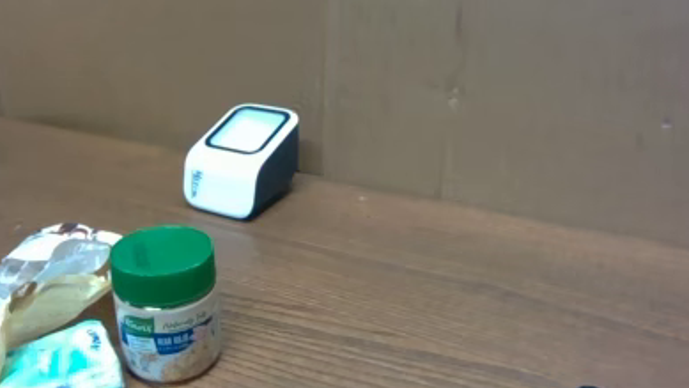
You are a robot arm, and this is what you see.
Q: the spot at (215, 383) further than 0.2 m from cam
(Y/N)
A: Y.
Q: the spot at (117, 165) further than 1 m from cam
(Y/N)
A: N.
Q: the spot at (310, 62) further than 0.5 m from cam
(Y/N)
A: Y.
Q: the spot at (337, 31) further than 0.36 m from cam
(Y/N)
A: Y.
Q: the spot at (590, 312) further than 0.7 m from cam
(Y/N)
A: N.
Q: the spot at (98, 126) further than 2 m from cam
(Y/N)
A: N.
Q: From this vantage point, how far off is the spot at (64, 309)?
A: 0.363 m.
